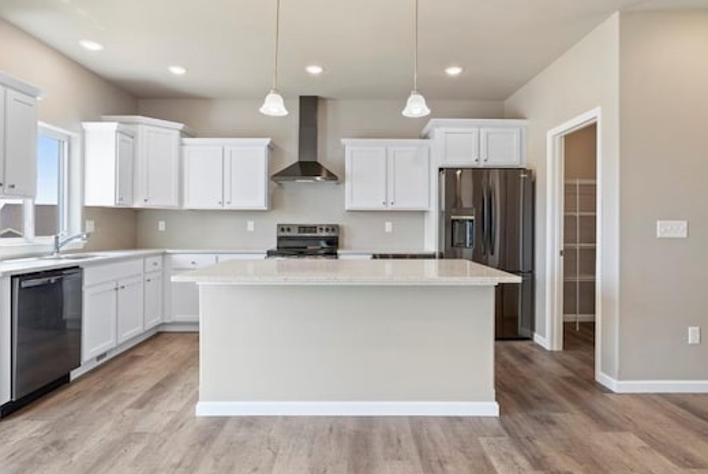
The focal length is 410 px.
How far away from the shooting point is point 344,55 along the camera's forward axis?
3670 mm

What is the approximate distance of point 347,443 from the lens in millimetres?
2272

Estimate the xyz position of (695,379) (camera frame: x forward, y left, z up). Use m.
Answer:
(2.98, -2.44, -1.01)

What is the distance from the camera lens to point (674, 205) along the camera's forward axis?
2.92m

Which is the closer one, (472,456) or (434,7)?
(472,456)

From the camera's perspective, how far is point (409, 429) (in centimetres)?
243

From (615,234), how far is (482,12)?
1863 millimetres

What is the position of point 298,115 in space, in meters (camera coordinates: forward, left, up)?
(5.08, 0.70, 1.53)

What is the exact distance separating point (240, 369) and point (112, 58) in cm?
313

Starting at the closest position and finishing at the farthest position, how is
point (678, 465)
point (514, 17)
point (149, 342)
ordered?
point (678, 465)
point (514, 17)
point (149, 342)

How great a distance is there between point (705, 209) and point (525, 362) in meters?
1.77

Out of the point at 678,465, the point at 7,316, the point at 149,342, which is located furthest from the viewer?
the point at 149,342

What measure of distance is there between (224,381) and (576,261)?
4.39 m

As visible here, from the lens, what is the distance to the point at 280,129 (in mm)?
5080

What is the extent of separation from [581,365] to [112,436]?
11.5 ft

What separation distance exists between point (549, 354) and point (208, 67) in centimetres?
426

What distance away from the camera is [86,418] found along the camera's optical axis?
2.56m

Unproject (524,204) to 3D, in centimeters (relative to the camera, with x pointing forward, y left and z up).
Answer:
(429, -178, 35)

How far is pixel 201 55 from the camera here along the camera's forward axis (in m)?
3.67

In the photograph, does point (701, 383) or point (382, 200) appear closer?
point (701, 383)

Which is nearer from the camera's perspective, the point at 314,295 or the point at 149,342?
the point at 314,295

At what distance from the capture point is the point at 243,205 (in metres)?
4.81

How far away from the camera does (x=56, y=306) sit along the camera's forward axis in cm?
287
